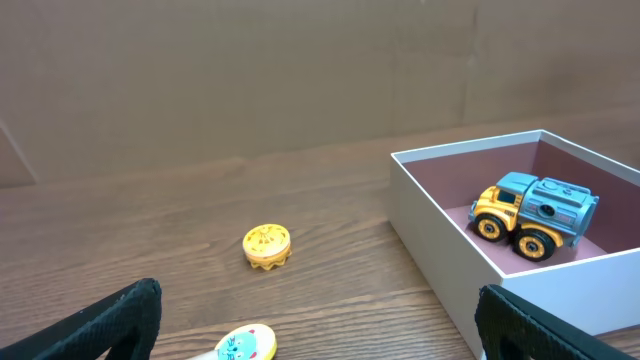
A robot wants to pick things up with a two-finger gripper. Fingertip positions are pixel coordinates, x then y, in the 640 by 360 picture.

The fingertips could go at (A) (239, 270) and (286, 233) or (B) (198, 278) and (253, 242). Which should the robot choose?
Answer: A

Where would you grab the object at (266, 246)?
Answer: [[237, 260], [299, 245]]

